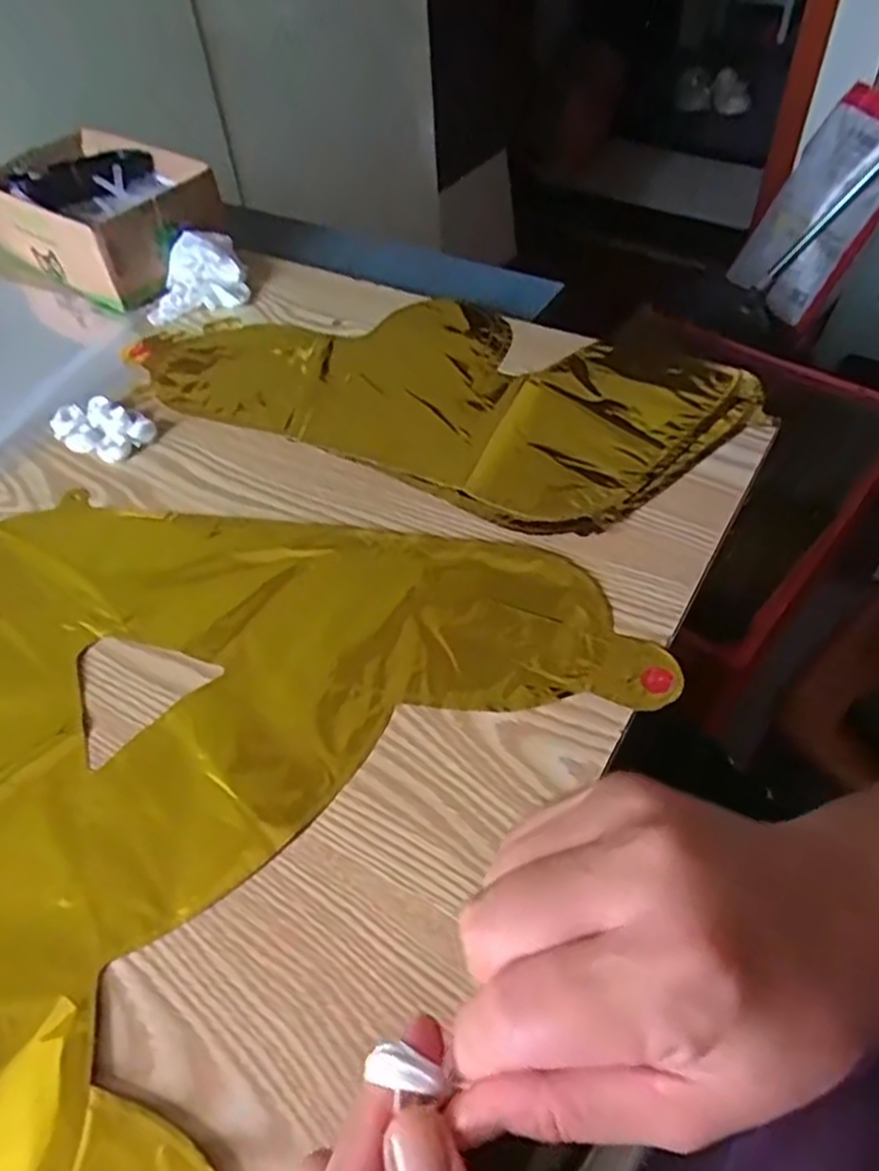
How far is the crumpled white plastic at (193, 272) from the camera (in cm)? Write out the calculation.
Opposite edges: (157, 301), (249, 300)
Real size ≈ 7.5 cm
Size in the image = √((249 - 157)² + (301 - 300)²) = 92 px
Focal length ≈ 760 px
Depth = focal length × real size / size in the image = 760 × 7.5 / 92 = 62.0 cm
